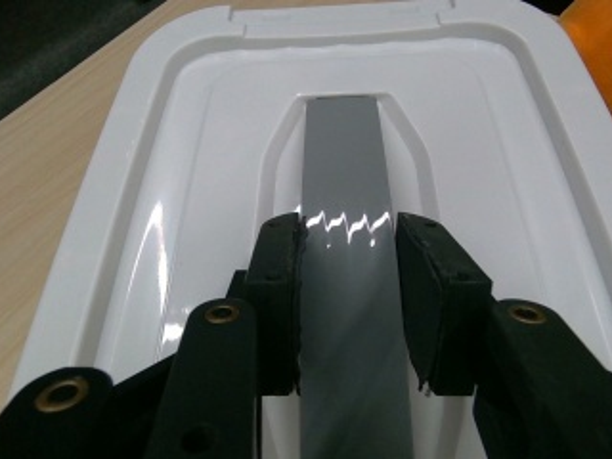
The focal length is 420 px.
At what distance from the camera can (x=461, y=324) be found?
7.7 centimetres

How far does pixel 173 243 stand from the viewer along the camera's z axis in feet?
0.562

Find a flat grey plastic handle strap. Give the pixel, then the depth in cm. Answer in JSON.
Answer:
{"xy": [349, 163], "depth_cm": 13.7}

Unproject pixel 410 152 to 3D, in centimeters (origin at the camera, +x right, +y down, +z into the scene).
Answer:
(4.6, -3.4, 18.0)

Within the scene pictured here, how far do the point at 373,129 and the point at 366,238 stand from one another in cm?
5.5

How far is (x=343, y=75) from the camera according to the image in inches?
7.93

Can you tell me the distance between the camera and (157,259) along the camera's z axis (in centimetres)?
16.9

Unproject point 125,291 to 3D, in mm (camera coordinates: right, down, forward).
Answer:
(-71, 24, 163)

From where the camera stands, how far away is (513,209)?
0.531 feet

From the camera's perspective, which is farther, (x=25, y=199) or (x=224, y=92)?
(x=25, y=199)

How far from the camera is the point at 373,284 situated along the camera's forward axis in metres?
0.102

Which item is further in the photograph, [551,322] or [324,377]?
[324,377]

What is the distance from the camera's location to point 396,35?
0.206 metres

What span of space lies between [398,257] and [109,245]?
116 mm

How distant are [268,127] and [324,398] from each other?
13.5 centimetres

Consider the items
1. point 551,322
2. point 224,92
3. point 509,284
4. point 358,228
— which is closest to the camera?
point 551,322

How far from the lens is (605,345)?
0.116 meters

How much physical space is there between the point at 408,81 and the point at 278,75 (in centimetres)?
6.4
